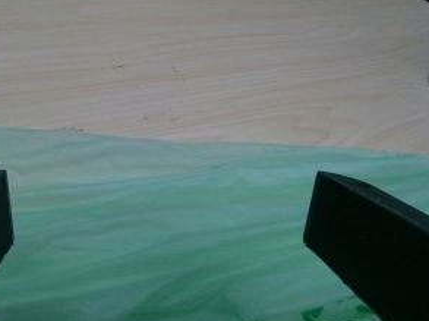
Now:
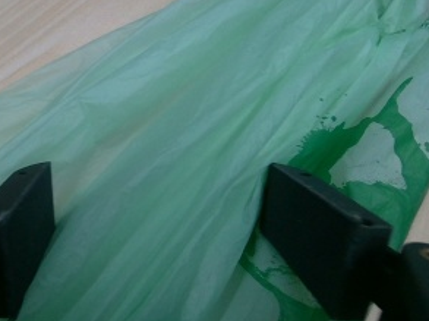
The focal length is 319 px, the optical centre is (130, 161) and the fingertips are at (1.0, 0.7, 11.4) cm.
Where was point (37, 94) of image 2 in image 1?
[205, 155]
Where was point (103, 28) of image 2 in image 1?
[258, 139]
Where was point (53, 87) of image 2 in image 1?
[215, 157]
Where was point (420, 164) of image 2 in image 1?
out of view
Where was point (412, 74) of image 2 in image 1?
out of view
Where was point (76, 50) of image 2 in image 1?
[238, 144]
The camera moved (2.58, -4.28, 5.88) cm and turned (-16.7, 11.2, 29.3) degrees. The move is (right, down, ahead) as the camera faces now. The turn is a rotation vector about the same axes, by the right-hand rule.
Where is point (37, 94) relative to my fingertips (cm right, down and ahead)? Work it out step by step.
Match in image 1: (205, 155)
Lens distortion: small
With the camera's turn undone = (205, 155) rotated by (16.7, -11.2, -29.3) degrees = (109, 42)
Shift in x = 109 - 37 = 72 px
Pixels from centre = 109 - 130 = -21 px
Depth = (focal length · move right - pixels from centre · move ahead) / shift = (319 · 2.58 - (-21) · 5.88) / 72 = (823.02 - (-123.48)) / 72 = 946.5 / 72 = 13.1 cm
Right of the camera = (x - centre x) · depth / focal length = (37 - 130) · 13.1 / 319 = -3.8 cm
Down from the camera = (y - centre y) · depth / focal length = (94 - 161) · 13.1 / 319 = -2.8 cm
Offset = (right, down, depth) - fingertips = (-3.8, -2.8, 13.1) - (1.0, 0.7, 11.4) = (-4.8, -3.5, 1.7) cm
If I closed now, would that point be between the fingertips? no
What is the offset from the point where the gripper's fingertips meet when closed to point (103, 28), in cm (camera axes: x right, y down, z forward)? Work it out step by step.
Match in image 1: (258, 139)
Lens distortion: small
With the camera's turn undone = (258, 139) rotated by (16.7, -11.2, -29.3) degrees = (149, 0)
Shift in x = 149 - 103 = 46 px
Pixels from centre = 149 - 130 = 19 px
Depth = (focal length · move right - pixels from centre · move ahead) / shift = (319 · 2.58 - 19 · 5.88) / 46 = (823.02 - 111.72) / 46 = 711.3 / 46 = 15.5 cm
Right of the camera = (x - centre x) · depth / focal length = (103 - 130) · 15.5 / 319 = -1.3 cm
Down from the camera = (y - centre y) · depth / focal length = (28 - 161) · 15.5 / 319 = -6.5 cm
Offset = (right, down, depth) - fingertips = (-1.3, -6.5, 15.5) - (1.0, 0.7, 11.4) = (-2.3, -7.2, 4.1) cm
If I closed now, would that point be between the fingertips? no
